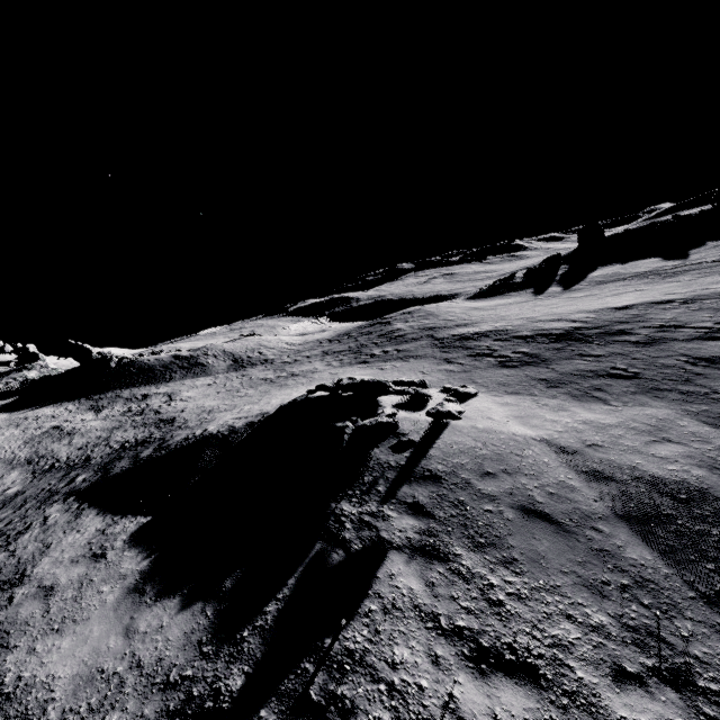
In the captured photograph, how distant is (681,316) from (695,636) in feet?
52.2

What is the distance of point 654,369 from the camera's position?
12188 millimetres

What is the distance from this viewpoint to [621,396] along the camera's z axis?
1119cm

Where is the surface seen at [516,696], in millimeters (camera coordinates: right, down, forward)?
(1992, 4278, 4570)

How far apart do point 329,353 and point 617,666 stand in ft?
82.5

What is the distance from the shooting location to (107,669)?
5.73m

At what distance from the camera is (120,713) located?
198 inches

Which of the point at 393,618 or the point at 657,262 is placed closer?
the point at 393,618

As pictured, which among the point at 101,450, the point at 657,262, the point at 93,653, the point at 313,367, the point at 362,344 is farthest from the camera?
the point at 657,262

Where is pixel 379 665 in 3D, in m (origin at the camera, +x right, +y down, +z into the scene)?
(0.27, 4.21, 4.96)

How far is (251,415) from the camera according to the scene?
48.5 ft

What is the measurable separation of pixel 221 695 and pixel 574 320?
21408 millimetres

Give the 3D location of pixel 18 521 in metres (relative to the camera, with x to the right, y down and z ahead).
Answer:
(-11.06, 5.23, 11.66)

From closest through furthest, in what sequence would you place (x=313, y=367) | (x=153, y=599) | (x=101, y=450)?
(x=153, y=599) < (x=101, y=450) < (x=313, y=367)

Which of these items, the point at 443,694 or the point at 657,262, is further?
the point at 657,262

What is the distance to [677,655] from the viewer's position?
16.4ft

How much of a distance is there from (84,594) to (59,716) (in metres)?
2.66

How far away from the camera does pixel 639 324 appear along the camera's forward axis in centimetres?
1659

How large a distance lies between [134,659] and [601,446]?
10457 mm

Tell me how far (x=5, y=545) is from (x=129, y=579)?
18.4 ft

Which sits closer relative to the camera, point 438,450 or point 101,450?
point 438,450

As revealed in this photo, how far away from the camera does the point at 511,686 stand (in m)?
4.68

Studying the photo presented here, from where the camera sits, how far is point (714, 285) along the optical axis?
20547 mm
